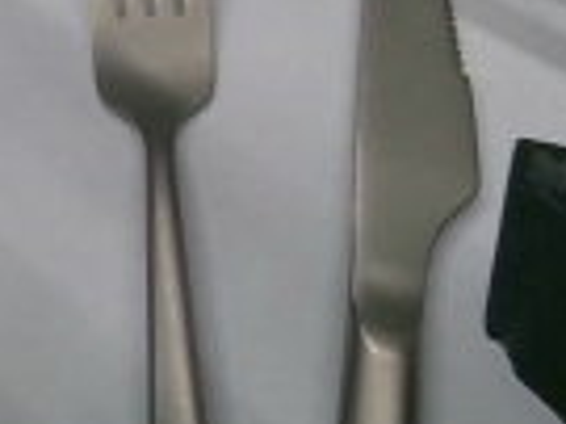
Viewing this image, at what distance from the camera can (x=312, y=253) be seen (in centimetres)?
15.8

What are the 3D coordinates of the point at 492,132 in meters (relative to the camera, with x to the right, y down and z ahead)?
(0.036, -0.015, 0.175)

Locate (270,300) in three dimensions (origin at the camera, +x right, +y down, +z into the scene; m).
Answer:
(-0.003, 0.014, 0.153)

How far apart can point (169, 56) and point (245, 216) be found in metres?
0.04

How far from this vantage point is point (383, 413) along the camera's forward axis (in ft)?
0.47

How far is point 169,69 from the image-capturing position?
175 mm

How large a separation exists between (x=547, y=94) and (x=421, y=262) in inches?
1.81

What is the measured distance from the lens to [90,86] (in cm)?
17.2

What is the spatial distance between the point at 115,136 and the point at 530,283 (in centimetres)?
8.9

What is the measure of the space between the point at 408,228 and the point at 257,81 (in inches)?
1.59

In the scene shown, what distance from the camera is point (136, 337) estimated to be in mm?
147

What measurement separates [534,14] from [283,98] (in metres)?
0.05

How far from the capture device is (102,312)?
0.15 meters

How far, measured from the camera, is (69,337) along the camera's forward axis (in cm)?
14.6

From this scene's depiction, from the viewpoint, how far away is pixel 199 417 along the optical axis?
5.53 inches

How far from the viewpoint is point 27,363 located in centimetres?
14.2

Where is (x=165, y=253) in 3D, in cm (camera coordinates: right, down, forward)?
(-2.0, 0.7, 15.4)

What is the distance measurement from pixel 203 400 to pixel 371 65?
0.07m
